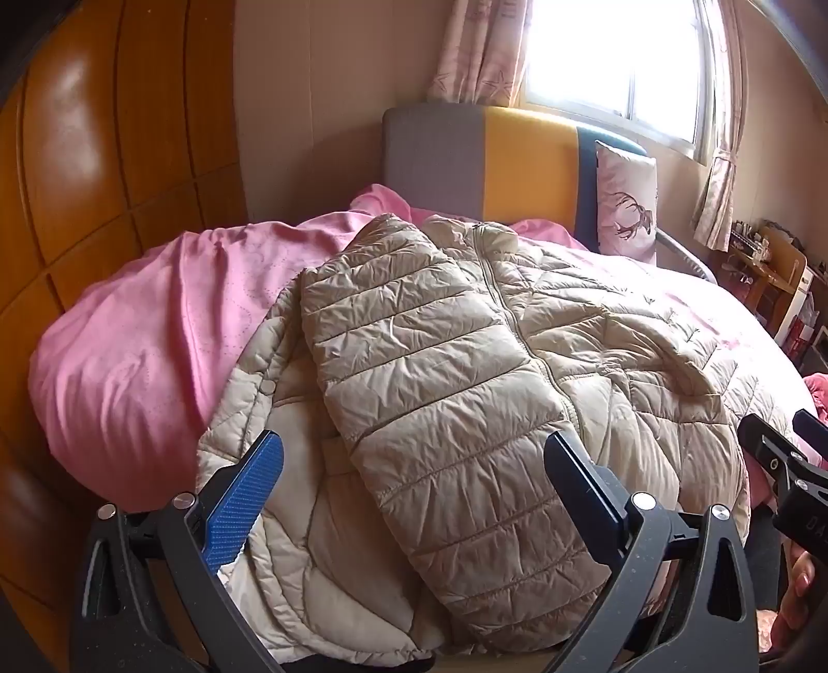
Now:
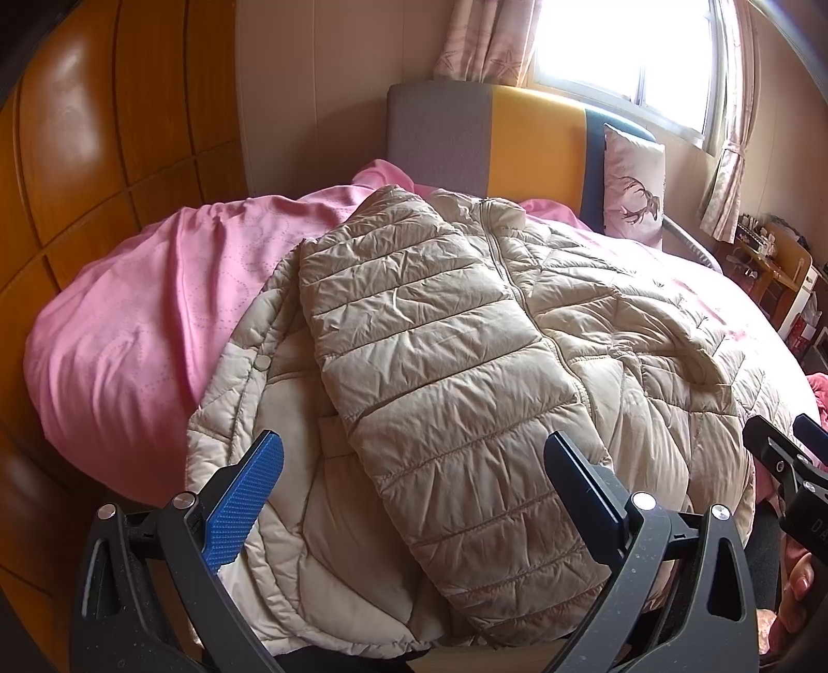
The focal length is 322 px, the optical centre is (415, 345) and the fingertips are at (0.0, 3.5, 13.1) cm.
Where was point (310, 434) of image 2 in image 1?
[313, 454]
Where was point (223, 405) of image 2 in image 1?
[231, 427]
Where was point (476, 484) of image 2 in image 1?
[470, 497]
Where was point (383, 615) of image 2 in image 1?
[385, 624]
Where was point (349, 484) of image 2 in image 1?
[350, 500]
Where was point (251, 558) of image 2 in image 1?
[258, 569]
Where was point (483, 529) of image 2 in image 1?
[477, 539]
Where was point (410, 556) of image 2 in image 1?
[409, 566]
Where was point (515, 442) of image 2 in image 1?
[505, 458]
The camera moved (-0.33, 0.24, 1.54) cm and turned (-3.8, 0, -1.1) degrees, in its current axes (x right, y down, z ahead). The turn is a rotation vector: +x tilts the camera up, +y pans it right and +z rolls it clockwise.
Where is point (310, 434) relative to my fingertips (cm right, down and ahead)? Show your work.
Same point in image 1: (313, 454)
Lens distortion: small
With the camera's turn undone = (313, 454) rotated by (3.8, 0, 1.1) degrees = (313, 429)
Disparity in y = 429 - 434 = -5 px, too small to triangulate
Estimated depth ~ 22.1 cm
Right of the camera ~ -7.7 cm
Down from the camera ~ 6.5 cm
Offset = (right, down, depth) - fingertips = (-7.7, 6.5, 22.1) - (0.0, 3.5, 13.1) = (-7.7, 3.0, 9.0) cm
Between the fingers? no
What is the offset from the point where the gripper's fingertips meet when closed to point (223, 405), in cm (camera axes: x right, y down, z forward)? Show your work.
Same point in image 1: (231, 427)
Lens distortion: too large to triangulate
Estimated depth ~ 20.2 cm
Right of the camera ~ -14.0 cm
Down from the camera ~ 4.4 cm
Offset = (right, down, depth) - fingertips = (-14.0, 4.4, 20.2) - (0.0, 3.5, 13.1) = (-14.0, 0.9, 7.1) cm
Between the fingers? no
